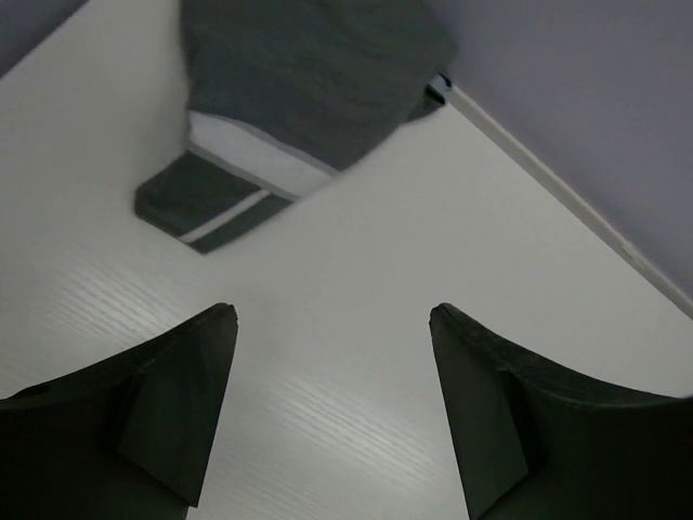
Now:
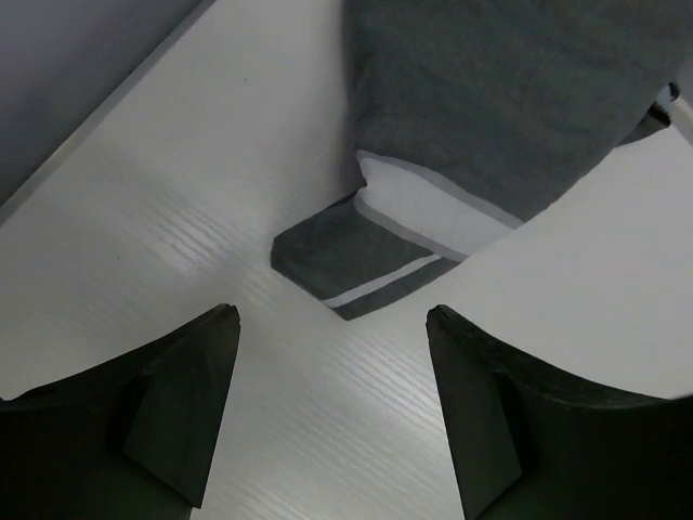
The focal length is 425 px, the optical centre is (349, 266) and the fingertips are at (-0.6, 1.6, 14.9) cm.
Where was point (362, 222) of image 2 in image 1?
[195, 159]
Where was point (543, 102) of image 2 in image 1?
[338, 84]
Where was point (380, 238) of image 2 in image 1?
[213, 174]
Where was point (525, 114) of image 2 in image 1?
[327, 93]
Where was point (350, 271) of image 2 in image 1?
[197, 208]
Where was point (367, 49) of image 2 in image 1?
[196, 46]
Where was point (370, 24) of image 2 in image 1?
[197, 29]
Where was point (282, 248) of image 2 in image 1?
[141, 195]
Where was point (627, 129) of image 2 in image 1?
[410, 104]
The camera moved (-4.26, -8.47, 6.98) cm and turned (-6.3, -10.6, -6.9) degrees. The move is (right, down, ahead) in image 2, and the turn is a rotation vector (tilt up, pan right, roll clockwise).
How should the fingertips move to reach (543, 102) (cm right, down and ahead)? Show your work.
Same point in image 1: (338, 84)
Lens distortion: small
Without the rotation = (338, 84) rotated by (6.3, 10.6, 6.9) degrees = (445, 27)
Disparity in x = 445 - 543 = -98 px
Pixels from centre = 445 - 349 = 96 px
Depth = (focal length * move right - pixels from centre * move ahead) / disparity = (425 * (-4.26) - 96 * 6.98) / (-98) = (-1810.5 - 670.08) / (-98) = -2480.58 / (-98) = 25.3 cm
Right of the camera ~ 11.7 cm
Down from the camera ~ -9.9 cm
From the fingertips = (right, down, depth) - fingertips = (11.7, -9.9, 25.3) - (-0.6, 1.6, 14.9) = (12.3, -11.5, 10.4) cm
If I closed now, would that point be between the fingertips? no
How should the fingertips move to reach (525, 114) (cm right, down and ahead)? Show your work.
Same point in image 1: (327, 93)
Lens distortion: small
Without the rotation = (327, 93) rotated by (6.3, 10.6, 6.9) degrees = (432, 37)
Disparity in x = 432 - 525 = -93 px
Pixels from centre = 432 - 349 = 83 px
Depth = (focal length * move right - pixels from centre * move ahead) / disparity = (425 * (-4.26) - 83 * 6.98) / (-93) = (-1810.5 - 579.34) / (-93) = -2389.84 / (-93) = 25.7 cm
Right of the camera ~ 10.8 cm
Down from the camera ~ -9.3 cm
From the fingertips = (right, down, depth) - fingertips = (10.8, -9.3, 25.7) - (-0.6, 1.6, 14.9) = (11.4, -10.9, 10.8) cm
If I closed now, would that point be between the fingertips? no
